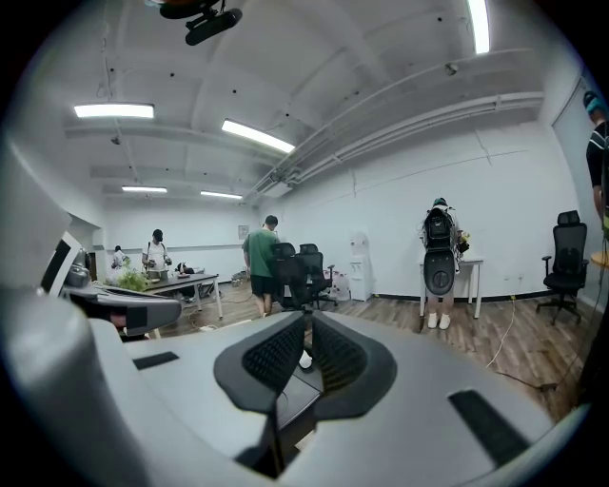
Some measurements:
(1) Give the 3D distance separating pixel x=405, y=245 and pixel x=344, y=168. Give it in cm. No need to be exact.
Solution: 200 cm.
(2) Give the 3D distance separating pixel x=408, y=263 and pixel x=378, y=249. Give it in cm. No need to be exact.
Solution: 58 cm.
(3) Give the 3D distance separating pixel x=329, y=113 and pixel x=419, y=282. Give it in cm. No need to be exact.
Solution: 347 cm.
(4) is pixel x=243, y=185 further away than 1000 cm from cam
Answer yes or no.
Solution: No.
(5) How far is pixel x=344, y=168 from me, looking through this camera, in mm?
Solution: 2893 mm.
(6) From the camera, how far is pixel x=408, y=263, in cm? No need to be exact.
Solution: 212 cm.
